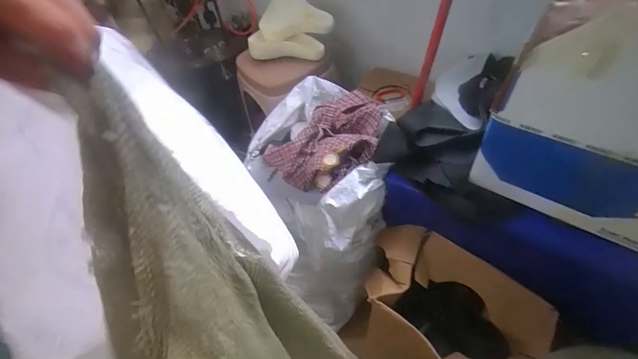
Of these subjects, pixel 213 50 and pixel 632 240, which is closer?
pixel 632 240

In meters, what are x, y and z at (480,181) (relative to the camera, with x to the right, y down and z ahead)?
(0.301, 0.003, 0.580)

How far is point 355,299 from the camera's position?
0.855 m

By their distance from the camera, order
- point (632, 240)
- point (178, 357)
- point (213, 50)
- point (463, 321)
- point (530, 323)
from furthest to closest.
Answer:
point (213, 50) → point (463, 321) → point (530, 323) → point (632, 240) → point (178, 357)

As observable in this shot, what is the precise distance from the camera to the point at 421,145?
1.955ft

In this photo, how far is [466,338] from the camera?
0.623 metres

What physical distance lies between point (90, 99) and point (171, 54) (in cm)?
118.6

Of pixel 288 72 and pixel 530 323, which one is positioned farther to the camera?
pixel 288 72

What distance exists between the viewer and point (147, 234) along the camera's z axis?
210 millimetres

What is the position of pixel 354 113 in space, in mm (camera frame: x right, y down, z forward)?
(85, -160, 747)

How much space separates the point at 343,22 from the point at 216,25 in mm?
600

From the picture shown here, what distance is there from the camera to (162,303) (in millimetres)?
220

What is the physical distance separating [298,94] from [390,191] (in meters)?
0.390

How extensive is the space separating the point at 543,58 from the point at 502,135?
143mm

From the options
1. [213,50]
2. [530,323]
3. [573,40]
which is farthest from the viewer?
[213,50]

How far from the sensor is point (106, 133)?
192 mm

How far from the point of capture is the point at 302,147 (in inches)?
28.64

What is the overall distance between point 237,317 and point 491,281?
0.547m

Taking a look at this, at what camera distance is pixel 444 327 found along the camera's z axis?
2.130 ft

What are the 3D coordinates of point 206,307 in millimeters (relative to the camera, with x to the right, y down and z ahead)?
(-85, 96, 233)

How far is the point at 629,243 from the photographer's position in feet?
1.561

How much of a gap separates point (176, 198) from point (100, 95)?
79 mm
